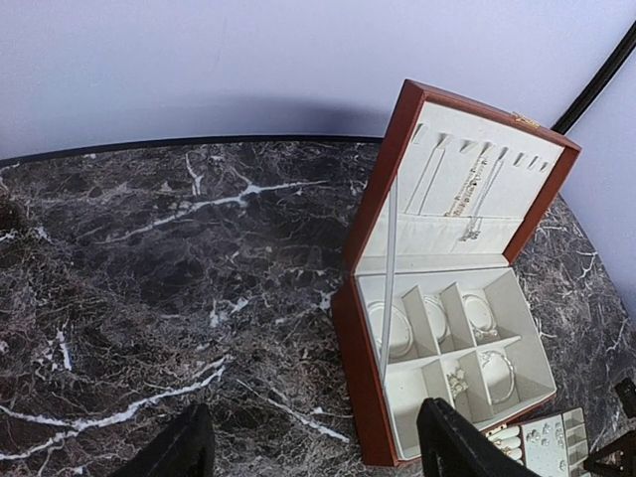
How far into the scene is the spot at <142, 443>, counting from the camera, in mm?
It's 224 millimeters away.
Tell me the distance from the viewpoint to the spot at <77, 97>. I need it in mm.
323 millimeters from the camera.
How far away does the spot at <537, 313> sit from the point where this was shot, in mm?
The depth is 433 millimeters.
